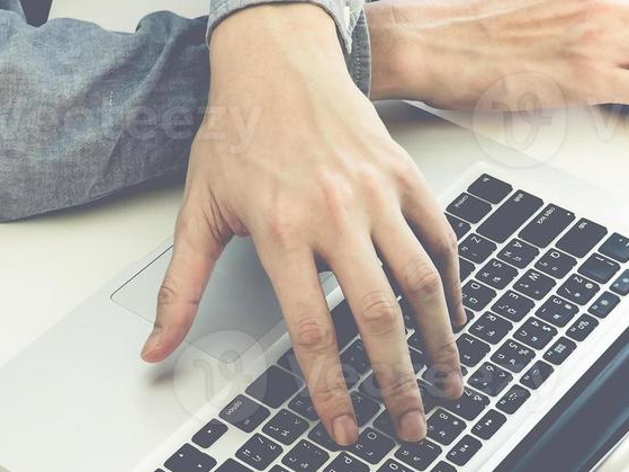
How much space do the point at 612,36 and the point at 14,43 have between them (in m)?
0.36

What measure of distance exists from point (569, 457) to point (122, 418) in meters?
0.21

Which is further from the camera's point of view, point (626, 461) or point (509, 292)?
point (509, 292)

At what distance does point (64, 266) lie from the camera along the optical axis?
2.25 feet

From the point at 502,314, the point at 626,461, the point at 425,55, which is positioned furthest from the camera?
the point at 425,55

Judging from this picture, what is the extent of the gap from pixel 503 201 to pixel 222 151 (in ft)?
0.53

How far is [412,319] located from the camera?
2.07ft

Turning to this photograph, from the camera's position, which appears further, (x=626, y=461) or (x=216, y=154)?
(x=216, y=154)

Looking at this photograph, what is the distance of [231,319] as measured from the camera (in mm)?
636

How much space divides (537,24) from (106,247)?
0.99ft

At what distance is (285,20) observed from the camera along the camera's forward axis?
2.24ft

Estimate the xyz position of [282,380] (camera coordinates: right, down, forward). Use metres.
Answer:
(-0.02, 0.07, 0.60)

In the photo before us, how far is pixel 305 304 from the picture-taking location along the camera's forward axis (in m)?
0.59

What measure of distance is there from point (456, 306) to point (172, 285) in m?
0.14

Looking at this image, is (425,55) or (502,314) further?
(425,55)

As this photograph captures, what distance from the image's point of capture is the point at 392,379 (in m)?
0.57

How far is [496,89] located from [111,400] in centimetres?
31

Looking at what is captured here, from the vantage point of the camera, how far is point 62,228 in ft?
2.31

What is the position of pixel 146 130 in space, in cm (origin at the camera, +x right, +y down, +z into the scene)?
(-10, -6, 69)

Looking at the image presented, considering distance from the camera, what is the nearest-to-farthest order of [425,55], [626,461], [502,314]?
[626,461] < [502,314] < [425,55]

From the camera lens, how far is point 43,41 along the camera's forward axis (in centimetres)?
71

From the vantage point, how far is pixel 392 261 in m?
0.60

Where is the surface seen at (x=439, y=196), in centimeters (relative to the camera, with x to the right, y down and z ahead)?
(7, -2, 69)
